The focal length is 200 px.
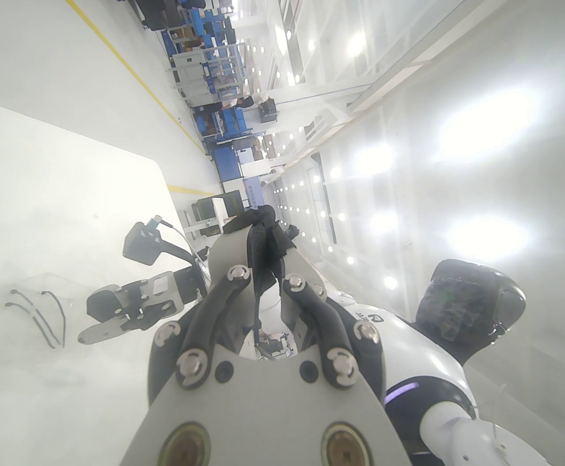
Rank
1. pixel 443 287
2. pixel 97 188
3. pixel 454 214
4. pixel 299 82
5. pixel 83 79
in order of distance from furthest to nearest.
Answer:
pixel 299 82
pixel 454 214
pixel 83 79
pixel 443 287
pixel 97 188

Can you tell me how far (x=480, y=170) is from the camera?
2.769m

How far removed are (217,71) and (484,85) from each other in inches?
188.92

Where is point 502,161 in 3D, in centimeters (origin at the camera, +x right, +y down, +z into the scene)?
(300.9, -91.8, 257.1)

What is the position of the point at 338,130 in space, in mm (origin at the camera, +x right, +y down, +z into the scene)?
(1759, -2661, 5200)

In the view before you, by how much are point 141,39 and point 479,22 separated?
15.521 feet

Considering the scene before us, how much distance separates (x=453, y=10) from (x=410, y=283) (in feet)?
14.135

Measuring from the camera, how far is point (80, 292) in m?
0.345

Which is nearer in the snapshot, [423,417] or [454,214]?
[423,417]

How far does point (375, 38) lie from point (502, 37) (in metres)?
1.981

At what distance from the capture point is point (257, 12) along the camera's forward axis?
459.0 centimetres

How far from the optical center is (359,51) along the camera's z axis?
3975 mm

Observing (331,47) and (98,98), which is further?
(331,47)

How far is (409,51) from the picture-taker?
3.136 meters

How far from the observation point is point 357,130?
4601 millimetres

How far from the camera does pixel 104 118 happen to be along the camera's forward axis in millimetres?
1708

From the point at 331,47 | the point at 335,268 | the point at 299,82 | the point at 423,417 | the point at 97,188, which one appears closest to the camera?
the point at 423,417

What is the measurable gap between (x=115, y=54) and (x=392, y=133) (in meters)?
4.401

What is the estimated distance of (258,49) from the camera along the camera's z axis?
5045 millimetres

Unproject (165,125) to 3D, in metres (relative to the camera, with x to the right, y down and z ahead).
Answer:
(-1.693, -1.685, 3.130)

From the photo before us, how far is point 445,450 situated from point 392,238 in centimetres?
463.1

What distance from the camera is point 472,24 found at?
8.338ft

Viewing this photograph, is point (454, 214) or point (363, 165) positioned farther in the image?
point (363, 165)
